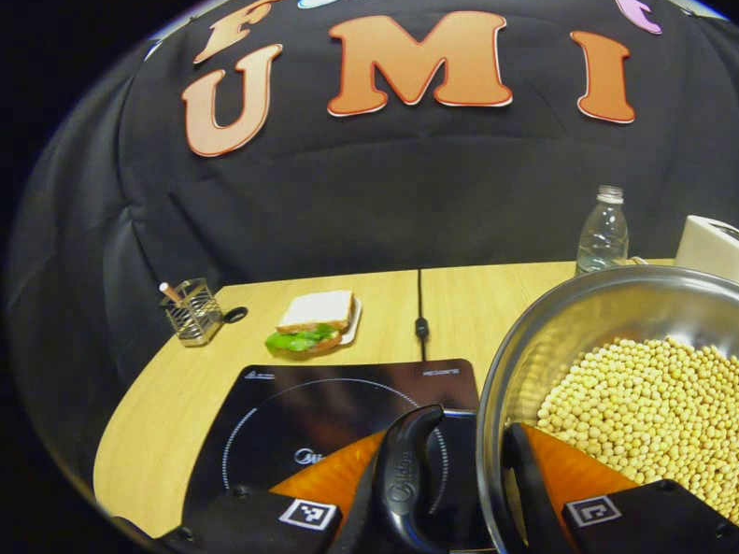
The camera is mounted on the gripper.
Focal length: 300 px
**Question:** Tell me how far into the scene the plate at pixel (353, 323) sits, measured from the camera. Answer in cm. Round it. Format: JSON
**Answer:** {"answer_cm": 47}

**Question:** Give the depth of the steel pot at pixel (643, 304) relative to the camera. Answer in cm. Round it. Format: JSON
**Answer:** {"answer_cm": 15}

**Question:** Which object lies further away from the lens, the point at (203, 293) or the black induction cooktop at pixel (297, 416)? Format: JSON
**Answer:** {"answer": "point at (203, 293)"}

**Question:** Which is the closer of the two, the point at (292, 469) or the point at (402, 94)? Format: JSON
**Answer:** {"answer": "point at (292, 469)"}

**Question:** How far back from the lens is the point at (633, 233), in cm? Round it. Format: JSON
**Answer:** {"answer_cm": 50}

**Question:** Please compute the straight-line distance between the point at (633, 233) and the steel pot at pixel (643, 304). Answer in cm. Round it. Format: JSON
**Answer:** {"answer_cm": 57}

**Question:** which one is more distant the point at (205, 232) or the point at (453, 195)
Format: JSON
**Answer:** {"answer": "point at (205, 232)"}

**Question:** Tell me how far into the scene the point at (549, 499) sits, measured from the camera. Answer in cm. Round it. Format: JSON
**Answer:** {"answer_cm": 5}

